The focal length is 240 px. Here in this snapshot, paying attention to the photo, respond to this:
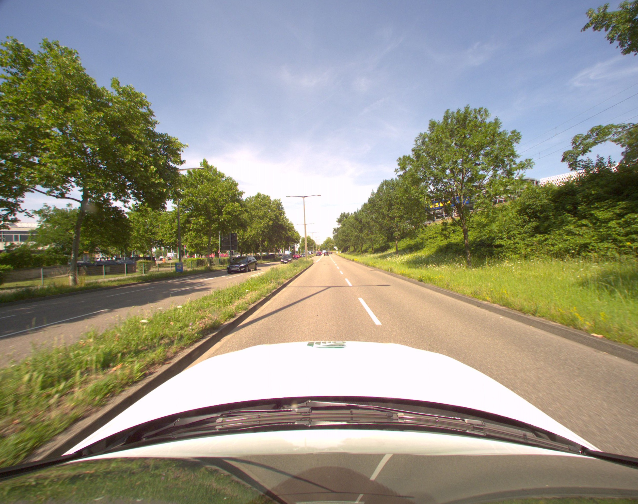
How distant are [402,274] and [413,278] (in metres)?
1.70

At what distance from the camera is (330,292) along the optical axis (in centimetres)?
926

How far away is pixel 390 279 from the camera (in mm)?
13013

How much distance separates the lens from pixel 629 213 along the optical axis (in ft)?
32.8

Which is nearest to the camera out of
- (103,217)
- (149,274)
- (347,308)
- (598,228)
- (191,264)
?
(347,308)

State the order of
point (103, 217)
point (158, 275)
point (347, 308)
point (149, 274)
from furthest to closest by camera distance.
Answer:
point (149, 274) → point (158, 275) → point (103, 217) → point (347, 308)

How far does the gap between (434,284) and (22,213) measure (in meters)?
22.3

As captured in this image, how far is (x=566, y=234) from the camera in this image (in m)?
12.4

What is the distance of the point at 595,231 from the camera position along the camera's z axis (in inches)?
421

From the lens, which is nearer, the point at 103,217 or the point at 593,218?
the point at 593,218

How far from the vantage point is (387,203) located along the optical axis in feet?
89.1

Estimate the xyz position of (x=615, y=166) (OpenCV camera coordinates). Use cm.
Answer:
(1652, -468, 1350)

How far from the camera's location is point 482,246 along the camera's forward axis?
55.8 ft

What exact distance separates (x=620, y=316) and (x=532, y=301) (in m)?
1.56

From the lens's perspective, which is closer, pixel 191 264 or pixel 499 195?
pixel 499 195

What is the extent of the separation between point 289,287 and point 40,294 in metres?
11.7

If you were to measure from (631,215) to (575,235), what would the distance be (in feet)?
9.47

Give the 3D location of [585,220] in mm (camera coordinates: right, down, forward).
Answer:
(13030, -1458, 11887)

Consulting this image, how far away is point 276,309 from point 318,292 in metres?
2.82

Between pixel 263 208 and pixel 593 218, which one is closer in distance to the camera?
pixel 593 218

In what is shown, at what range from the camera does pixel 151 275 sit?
72.7ft

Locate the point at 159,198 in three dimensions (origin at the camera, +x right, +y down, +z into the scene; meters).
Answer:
(-10.23, -3.22, 14.86)

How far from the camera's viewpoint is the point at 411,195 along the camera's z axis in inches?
512
